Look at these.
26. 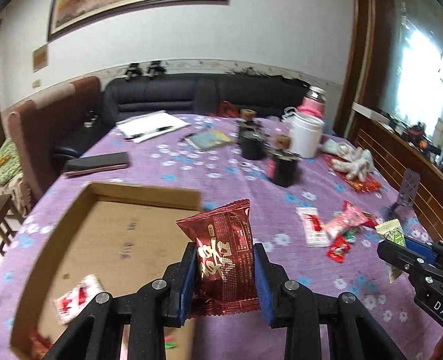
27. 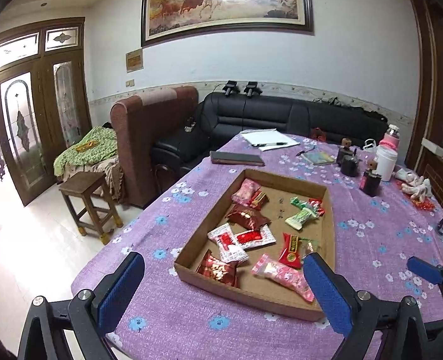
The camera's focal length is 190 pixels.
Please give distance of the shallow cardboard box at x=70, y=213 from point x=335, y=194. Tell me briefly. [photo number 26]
Close to 49 cm.
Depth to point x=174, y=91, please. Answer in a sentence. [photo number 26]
That's 132 cm.
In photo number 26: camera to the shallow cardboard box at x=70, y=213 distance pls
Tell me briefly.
Roughly 23 cm from the viewpoint.
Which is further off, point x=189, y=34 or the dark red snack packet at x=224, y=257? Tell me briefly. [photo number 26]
point x=189, y=34
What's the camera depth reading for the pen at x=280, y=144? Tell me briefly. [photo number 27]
Estimated at 72 cm.
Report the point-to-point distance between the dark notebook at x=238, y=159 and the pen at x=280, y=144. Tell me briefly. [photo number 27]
Just about 25 cm.
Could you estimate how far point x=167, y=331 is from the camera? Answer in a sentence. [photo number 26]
Point x=167, y=331 sits about 14 cm away.
